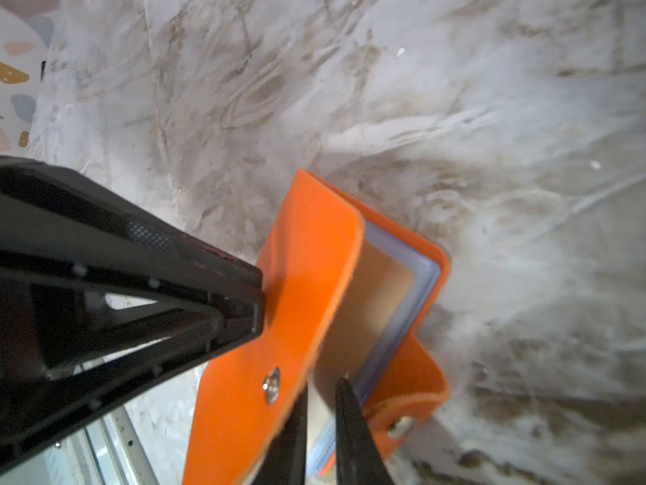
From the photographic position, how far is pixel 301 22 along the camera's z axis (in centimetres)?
13.7

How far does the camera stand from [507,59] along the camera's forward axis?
0.09 meters

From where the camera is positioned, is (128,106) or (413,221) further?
(128,106)

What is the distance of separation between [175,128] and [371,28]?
0.485 ft

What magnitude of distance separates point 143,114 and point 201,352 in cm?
21.8

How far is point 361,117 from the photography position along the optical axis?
117 mm

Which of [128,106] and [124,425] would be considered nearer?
[124,425]

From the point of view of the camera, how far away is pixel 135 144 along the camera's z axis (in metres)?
0.22

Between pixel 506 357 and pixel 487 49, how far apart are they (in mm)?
96

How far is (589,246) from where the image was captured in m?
0.08

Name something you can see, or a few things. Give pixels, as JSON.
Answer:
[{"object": "cover", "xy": [309, 251]}, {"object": "tan credit card", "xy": [385, 285]}]

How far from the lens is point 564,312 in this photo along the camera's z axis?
7.9 cm

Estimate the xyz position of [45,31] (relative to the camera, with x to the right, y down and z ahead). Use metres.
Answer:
(-0.417, -0.297, 0.405)

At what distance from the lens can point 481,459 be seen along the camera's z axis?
0.09 m

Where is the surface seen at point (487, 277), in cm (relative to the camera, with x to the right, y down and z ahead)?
(5.4, 1.1, 8.9)

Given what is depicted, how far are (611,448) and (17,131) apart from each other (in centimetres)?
70.9

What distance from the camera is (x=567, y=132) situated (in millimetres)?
81

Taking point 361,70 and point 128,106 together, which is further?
point 128,106
